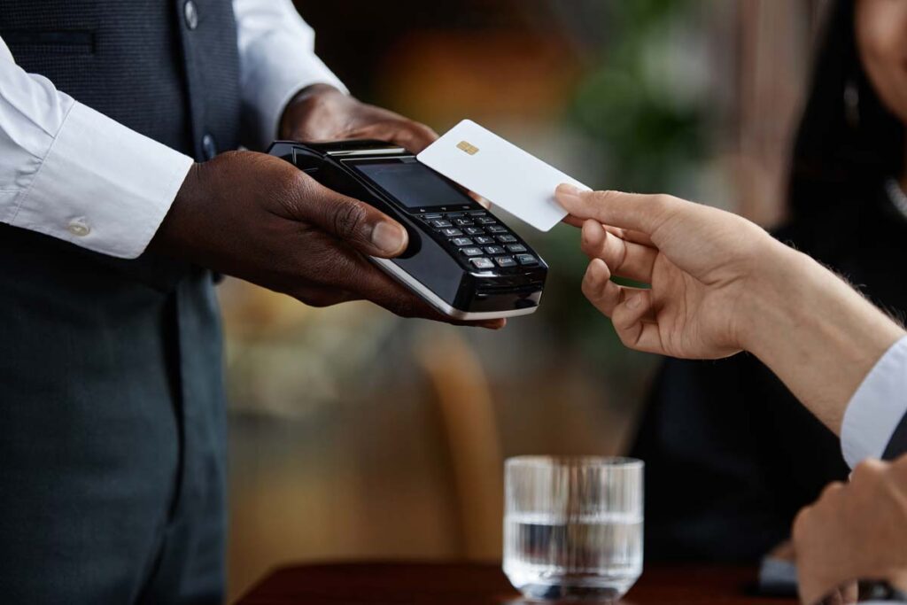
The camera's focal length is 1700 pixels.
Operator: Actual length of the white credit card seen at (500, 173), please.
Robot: 8.3 centimetres
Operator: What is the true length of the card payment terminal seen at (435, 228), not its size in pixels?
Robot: 16.4 centimetres
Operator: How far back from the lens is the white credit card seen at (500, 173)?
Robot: 95.1 centimetres
